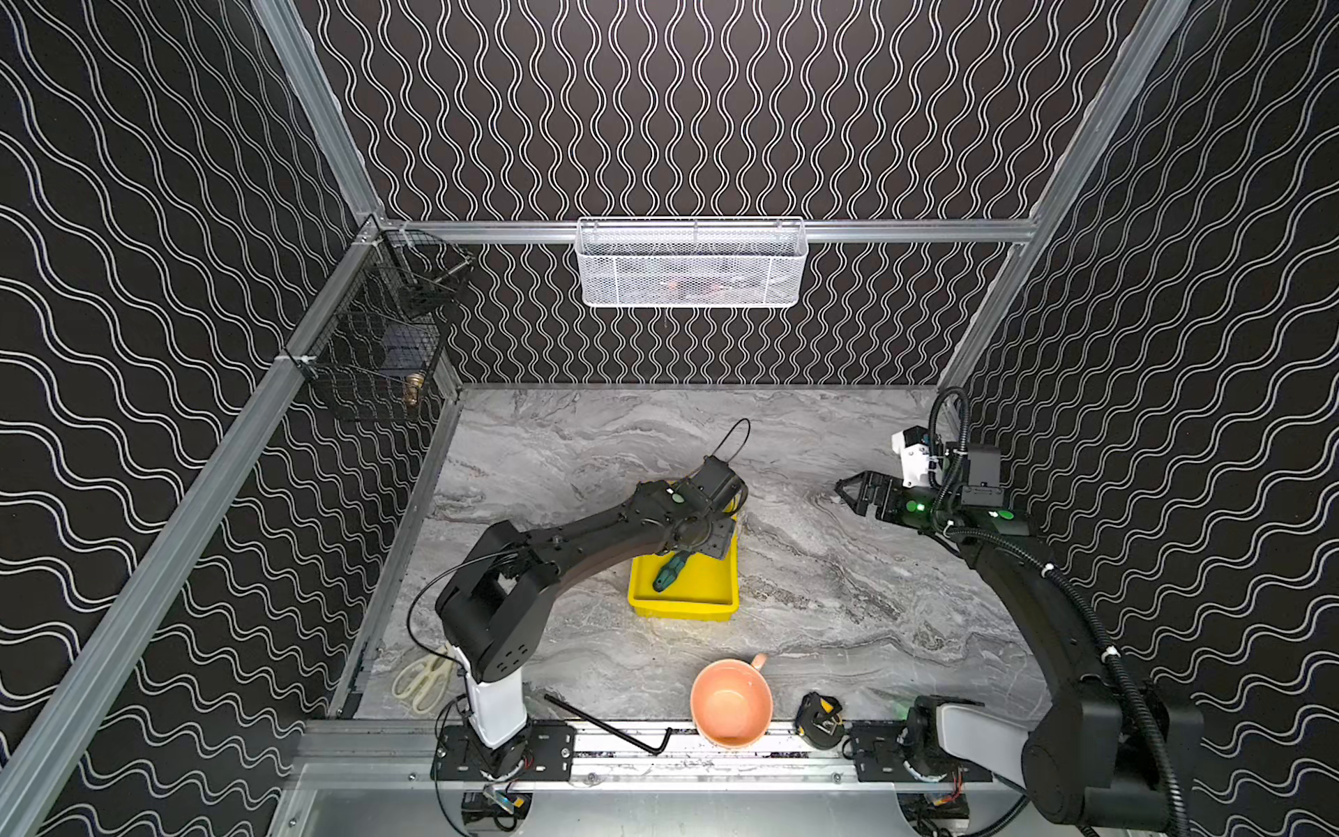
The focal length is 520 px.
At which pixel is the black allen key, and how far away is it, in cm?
(657, 750), 76.3 cm
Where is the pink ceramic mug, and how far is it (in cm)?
(731, 700), 80.2 cm
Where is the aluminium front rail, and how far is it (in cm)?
(1027, 758), 46.7 cm
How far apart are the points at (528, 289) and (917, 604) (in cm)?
95.9
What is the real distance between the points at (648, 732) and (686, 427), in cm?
60.7
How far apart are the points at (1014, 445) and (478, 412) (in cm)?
113.1
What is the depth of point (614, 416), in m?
1.181
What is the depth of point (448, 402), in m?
1.266
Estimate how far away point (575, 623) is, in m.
0.886
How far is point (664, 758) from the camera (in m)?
0.767
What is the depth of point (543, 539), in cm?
51.4
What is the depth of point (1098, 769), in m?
0.406
